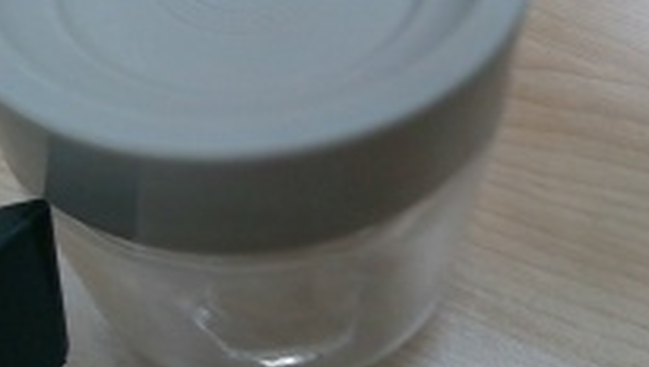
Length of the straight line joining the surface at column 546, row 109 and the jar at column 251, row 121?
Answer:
0.133 m
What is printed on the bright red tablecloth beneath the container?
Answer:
There is no red tablecloth; the surface is light wood-grain.
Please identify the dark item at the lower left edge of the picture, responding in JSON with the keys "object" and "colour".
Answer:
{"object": "angular item, possibly part of the gripper", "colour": "black"}
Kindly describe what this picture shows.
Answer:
The picture shows a blurry close-up of a clear container with a round grey top on a light wood-grain surface, with a dark angular item at the left edge.
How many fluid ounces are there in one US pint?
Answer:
16 US fluid ounces.
